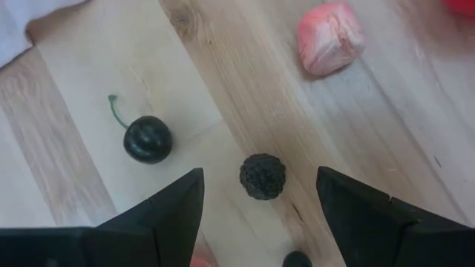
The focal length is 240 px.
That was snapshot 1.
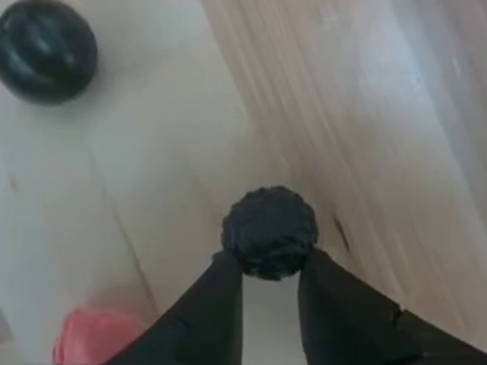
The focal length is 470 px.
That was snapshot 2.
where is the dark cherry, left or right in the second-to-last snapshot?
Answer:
left
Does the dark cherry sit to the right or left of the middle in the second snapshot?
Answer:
left
